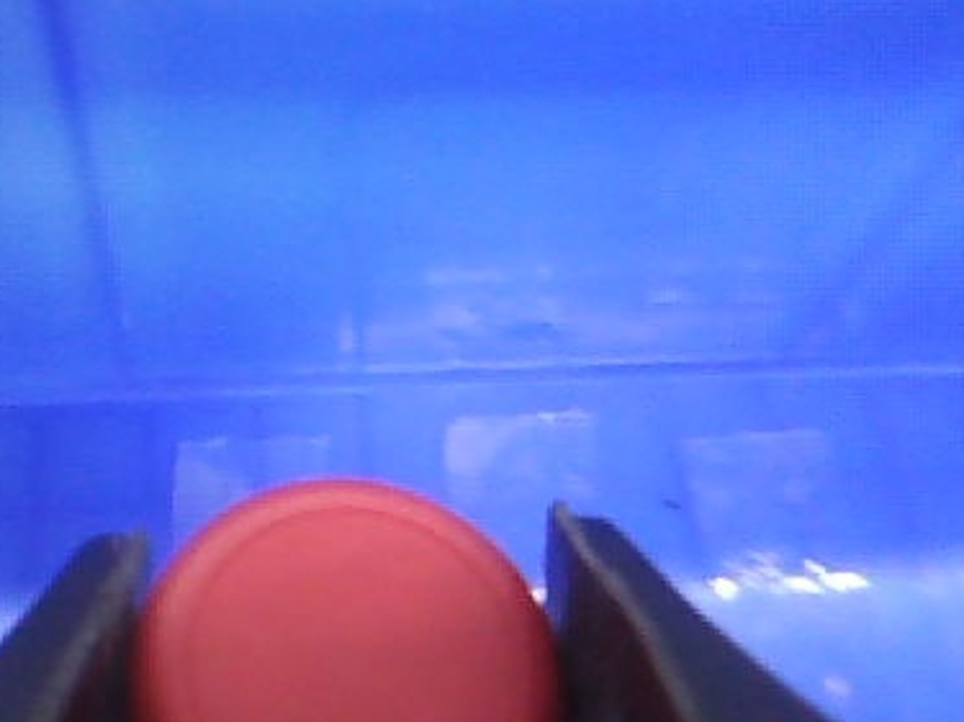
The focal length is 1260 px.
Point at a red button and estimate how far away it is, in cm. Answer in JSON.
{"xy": [345, 677], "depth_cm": 10.4}
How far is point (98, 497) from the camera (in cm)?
25.3
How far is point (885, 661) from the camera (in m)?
0.245
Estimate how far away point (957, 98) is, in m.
0.199
